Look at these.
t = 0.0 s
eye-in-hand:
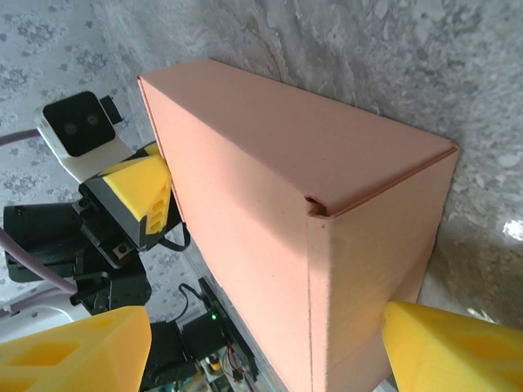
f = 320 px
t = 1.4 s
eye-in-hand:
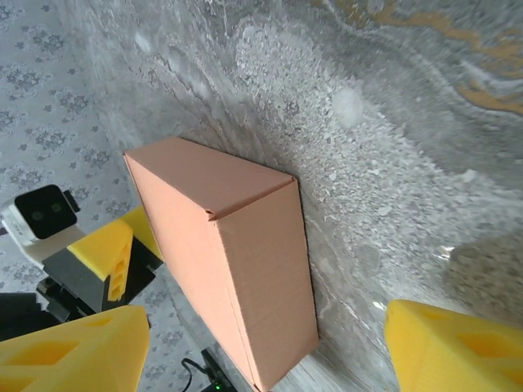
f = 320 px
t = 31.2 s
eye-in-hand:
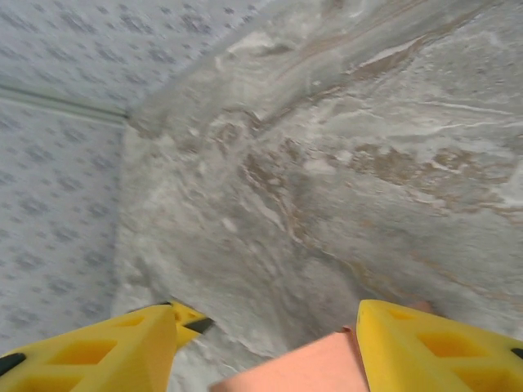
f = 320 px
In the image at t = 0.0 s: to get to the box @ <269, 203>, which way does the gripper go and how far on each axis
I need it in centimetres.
right: 0.1 cm; up: 3.7 cm; forward: 0.0 cm
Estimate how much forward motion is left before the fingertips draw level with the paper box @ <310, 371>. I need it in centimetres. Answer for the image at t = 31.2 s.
5.1 cm
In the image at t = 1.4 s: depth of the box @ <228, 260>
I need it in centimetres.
12.0 cm
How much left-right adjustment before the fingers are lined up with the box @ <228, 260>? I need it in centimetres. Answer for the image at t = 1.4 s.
left: 1.4 cm
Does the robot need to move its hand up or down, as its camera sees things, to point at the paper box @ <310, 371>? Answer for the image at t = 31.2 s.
down
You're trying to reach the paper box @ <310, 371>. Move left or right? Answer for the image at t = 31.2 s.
right
